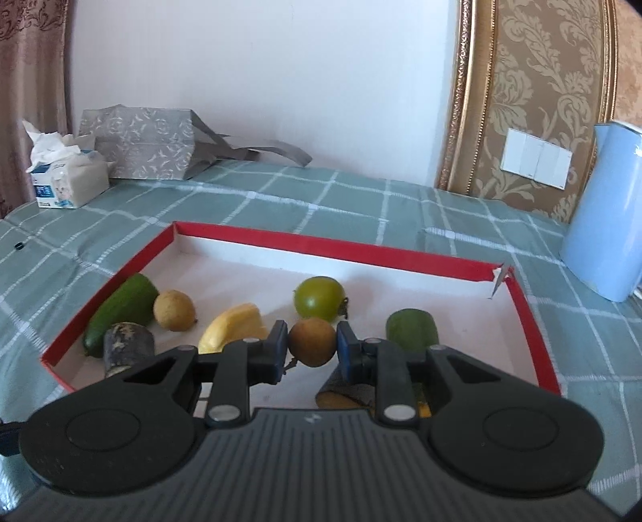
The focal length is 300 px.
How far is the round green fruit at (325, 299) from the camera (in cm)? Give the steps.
Physical span ≈ 3.8 cm
Edge pixels: (293, 298), (347, 300)
Span in pixels = √((347 − 293)² + (300 − 298)²) = 54 px
Depth = focal length × physical span ÷ span in pixels = 300 × 3.8 ÷ 54 = 21.1 cm
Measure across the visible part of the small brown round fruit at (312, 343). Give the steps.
Physical span ≈ 2.2 cm
Edge pixels: (312, 317), (312, 367)
Span in pixels = 367 − 317 = 50 px
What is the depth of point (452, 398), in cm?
5.8
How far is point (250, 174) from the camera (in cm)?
48.8
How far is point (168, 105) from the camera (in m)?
0.71
